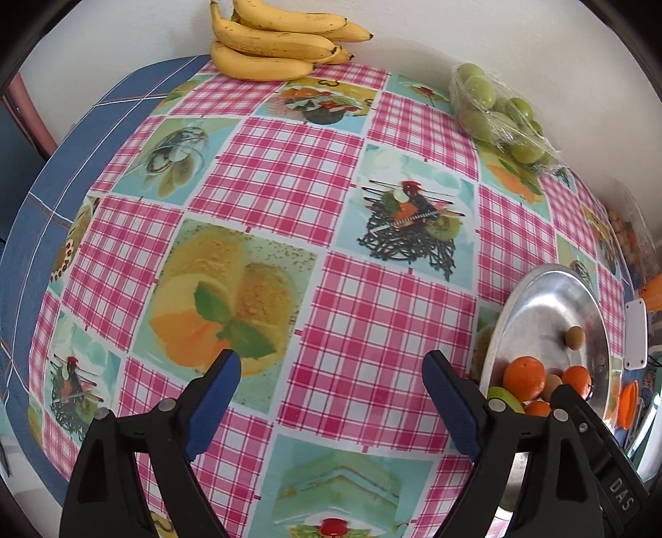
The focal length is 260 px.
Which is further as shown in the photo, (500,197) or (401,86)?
(401,86)

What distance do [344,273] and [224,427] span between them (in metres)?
0.136

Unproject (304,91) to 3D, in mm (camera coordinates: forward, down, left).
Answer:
(241, -232, 31)

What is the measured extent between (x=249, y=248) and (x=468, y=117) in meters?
0.281

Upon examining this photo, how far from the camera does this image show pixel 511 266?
19.3 cm

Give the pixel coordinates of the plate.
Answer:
[550, 306]

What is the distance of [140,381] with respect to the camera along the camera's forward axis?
140 millimetres

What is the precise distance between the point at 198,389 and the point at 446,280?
0.178m

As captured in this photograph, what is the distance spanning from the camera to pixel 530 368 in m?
0.137

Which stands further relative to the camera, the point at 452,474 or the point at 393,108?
the point at 393,108

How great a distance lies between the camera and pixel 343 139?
21.5 centimetres

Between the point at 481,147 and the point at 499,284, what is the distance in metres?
0.185

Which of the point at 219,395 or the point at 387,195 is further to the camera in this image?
the point at 387,195

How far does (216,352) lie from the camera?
0.154 m

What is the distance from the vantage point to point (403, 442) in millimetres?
145

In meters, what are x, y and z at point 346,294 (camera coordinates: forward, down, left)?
(0.173, 0.007, -0.011)

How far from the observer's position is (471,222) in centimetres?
20.1

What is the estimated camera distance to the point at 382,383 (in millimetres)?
158
